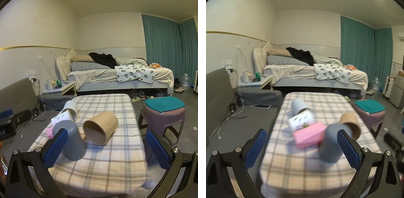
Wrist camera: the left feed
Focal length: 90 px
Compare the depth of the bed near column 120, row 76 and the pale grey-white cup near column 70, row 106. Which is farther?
bed
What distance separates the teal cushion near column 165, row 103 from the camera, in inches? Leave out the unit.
19.9
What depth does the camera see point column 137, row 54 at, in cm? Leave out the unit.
253.4
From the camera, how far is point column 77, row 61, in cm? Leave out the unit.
182.6
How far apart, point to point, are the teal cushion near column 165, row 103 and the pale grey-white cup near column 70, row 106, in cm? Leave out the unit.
57.0
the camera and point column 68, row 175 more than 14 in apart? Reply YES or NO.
NO.
